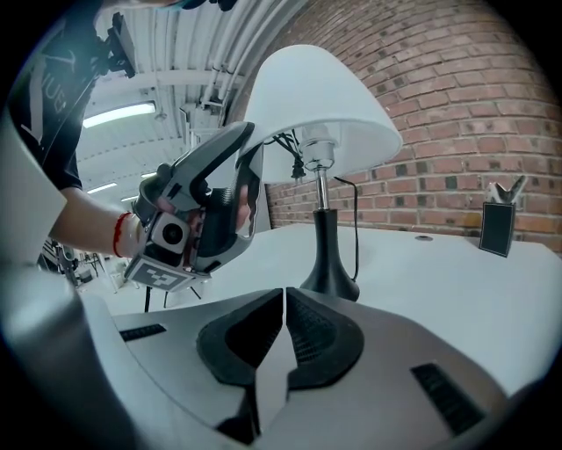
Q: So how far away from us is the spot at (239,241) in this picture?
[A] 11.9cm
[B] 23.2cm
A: [A] 11.9cm
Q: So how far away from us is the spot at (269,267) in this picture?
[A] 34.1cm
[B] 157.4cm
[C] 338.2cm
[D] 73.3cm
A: [A] 34.1cm
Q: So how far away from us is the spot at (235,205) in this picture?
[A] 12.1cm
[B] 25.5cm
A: [A] 12.1cm
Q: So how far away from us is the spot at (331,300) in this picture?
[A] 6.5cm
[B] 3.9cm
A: [A] 6.5cm
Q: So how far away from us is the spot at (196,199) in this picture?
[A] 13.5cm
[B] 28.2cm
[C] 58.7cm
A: [A] 13.5cm
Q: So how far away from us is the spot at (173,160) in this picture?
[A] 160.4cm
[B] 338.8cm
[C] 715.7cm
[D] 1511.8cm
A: [B] 338.8cm
